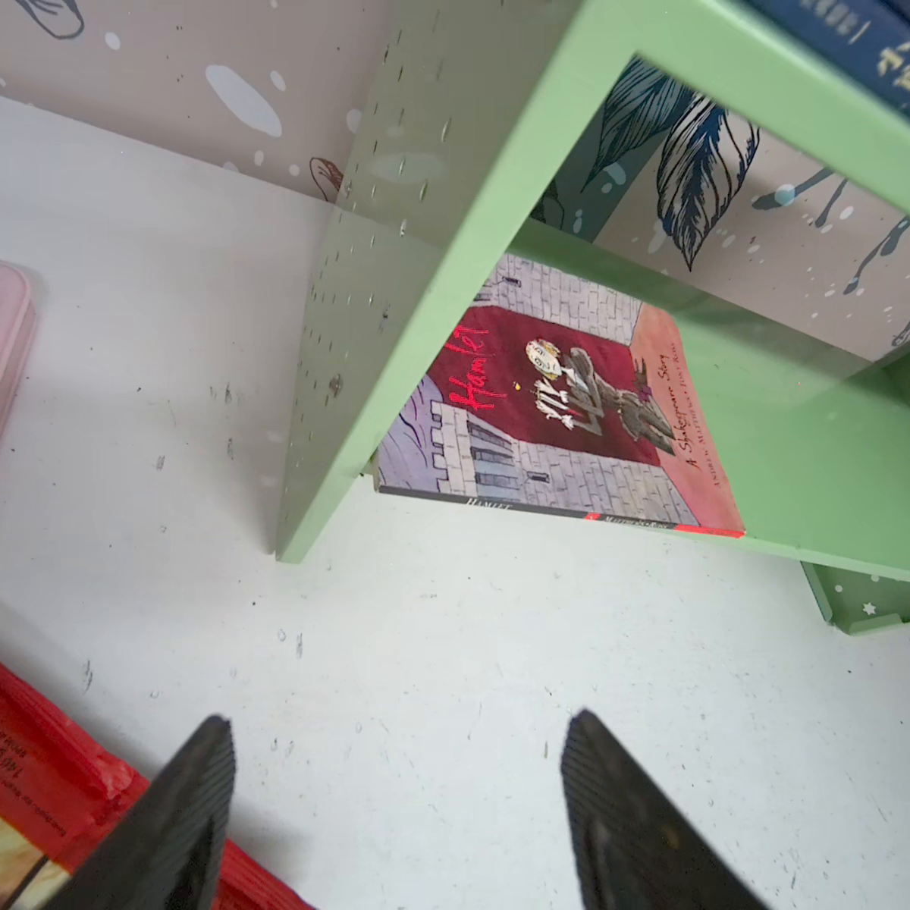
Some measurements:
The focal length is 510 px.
Question: Splitting the photo down the middle, which half would be wrong to throw away if the blue book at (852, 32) is needed, left or right? Return JSON.
Answer: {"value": "right"}

Question: Which half of the frame is the better place to drop a tool that must not touch the blue book, right or left? Return JSON.
Answer: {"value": "left"}

